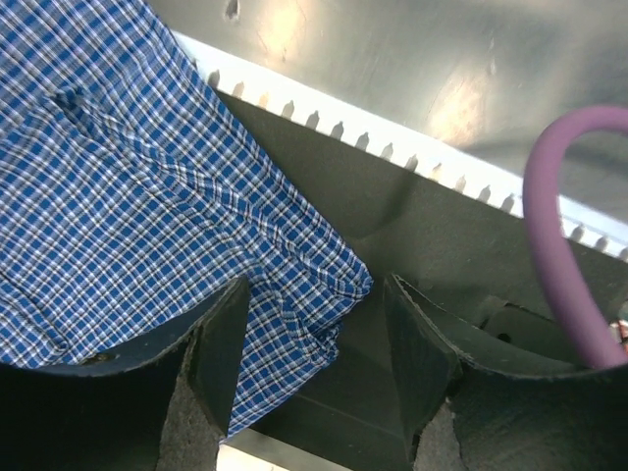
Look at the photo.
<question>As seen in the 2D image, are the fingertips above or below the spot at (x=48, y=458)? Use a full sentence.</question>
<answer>The fingertips appear above the spot at (x=48, y=458) in the 2D image.</answer>
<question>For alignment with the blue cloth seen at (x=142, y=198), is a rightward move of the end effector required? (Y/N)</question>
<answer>N.</answer>
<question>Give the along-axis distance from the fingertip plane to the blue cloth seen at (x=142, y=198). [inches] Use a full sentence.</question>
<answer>The remaining forward travel before the fingers are even with the blue cloth seen at (x=142, y=198) is 1.2 in.</answer>
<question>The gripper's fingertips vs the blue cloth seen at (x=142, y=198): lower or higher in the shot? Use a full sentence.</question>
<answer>In the shot, the gripper's fingertips appear lower than the blue cloth seen at (x=142, y=198).</answer>
